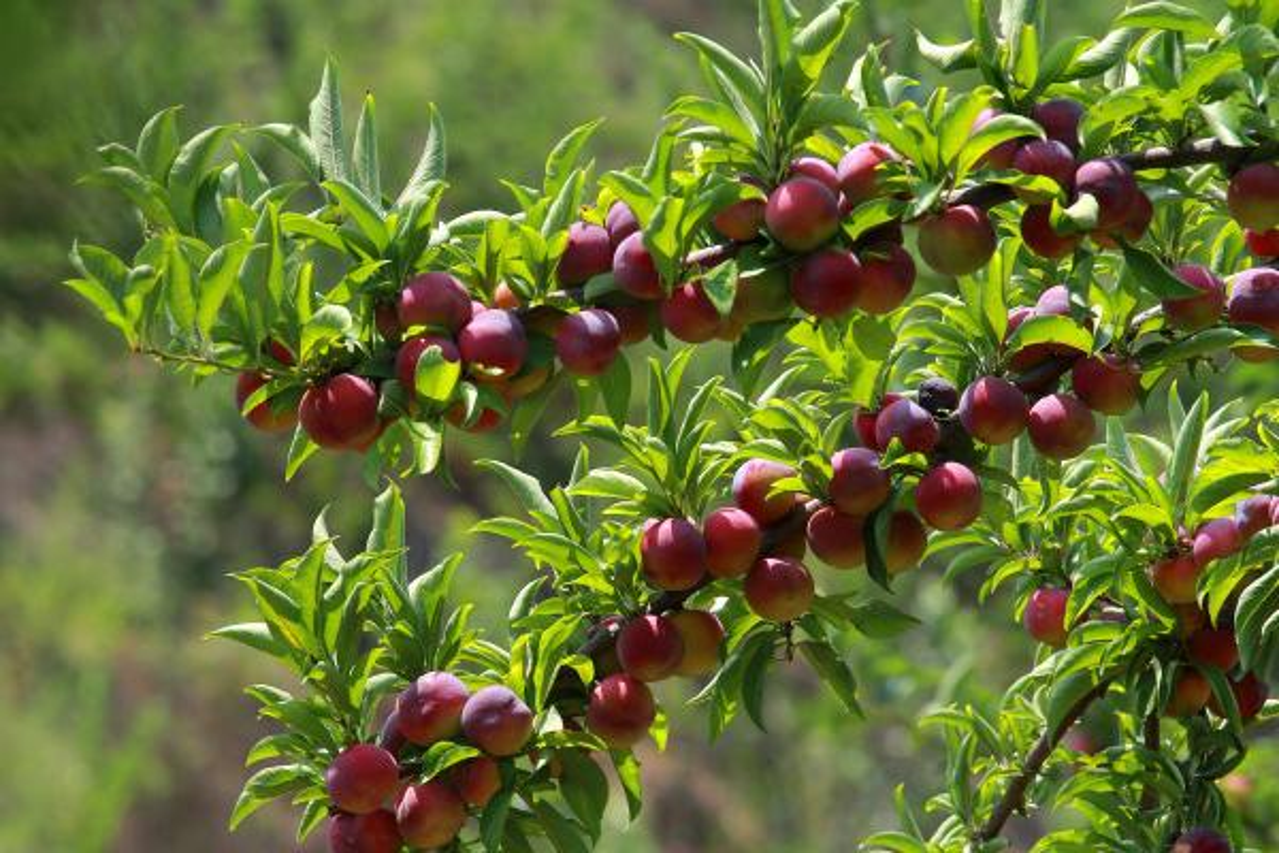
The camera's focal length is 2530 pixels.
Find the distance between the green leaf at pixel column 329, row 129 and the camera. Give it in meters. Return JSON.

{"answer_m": 1.34}

